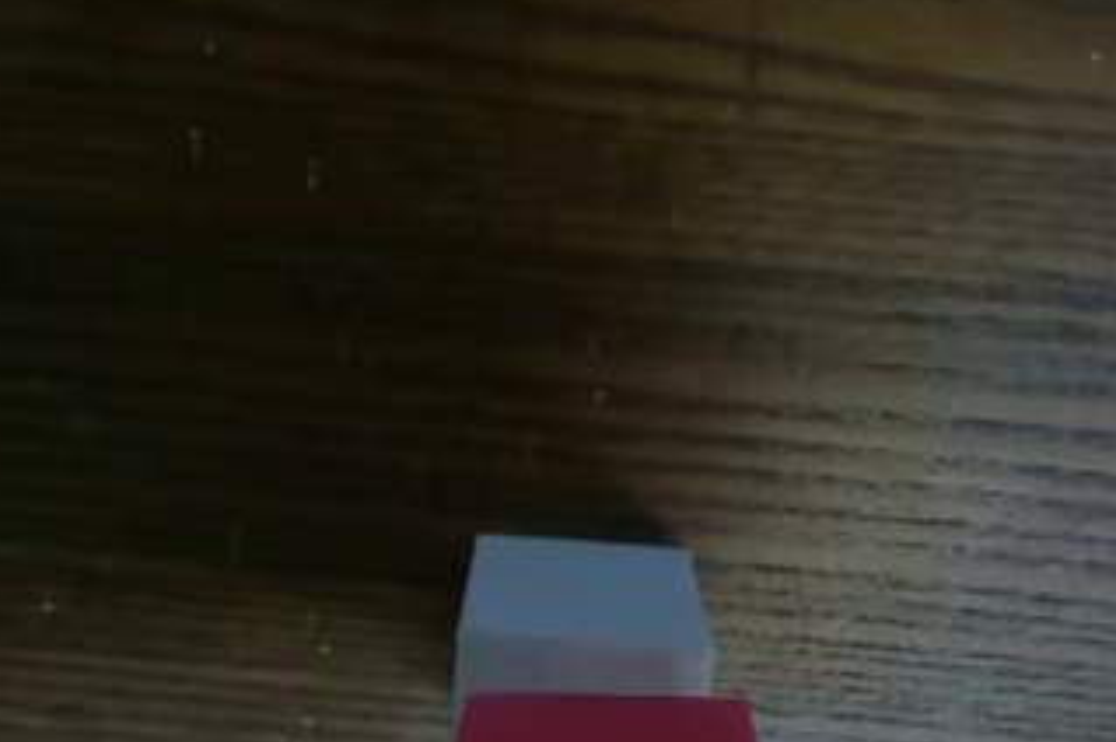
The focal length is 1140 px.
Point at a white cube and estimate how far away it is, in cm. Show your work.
Location: (585, 621)
Opposite edges: (460, 626), (708, 626)
Size in the image = 708 - 460 = 248 px
Real size ≈ 2.5 cm
Depth = focal length * real size / size in the image = 1140 * 2.5 / 248 = 11.5 cm
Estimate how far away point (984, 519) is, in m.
0.137
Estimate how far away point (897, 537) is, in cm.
13.7
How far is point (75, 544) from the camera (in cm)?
13.5
